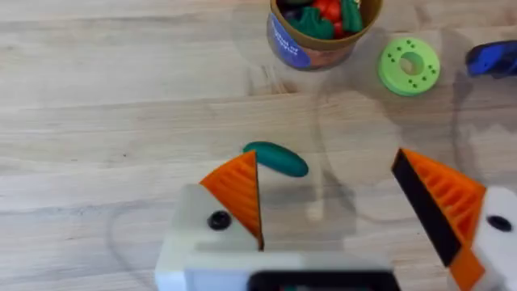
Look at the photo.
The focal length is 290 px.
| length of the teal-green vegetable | 9.0 centimetres |
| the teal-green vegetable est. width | 3.3 centimetres |
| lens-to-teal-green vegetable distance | 38.6 centimetres |
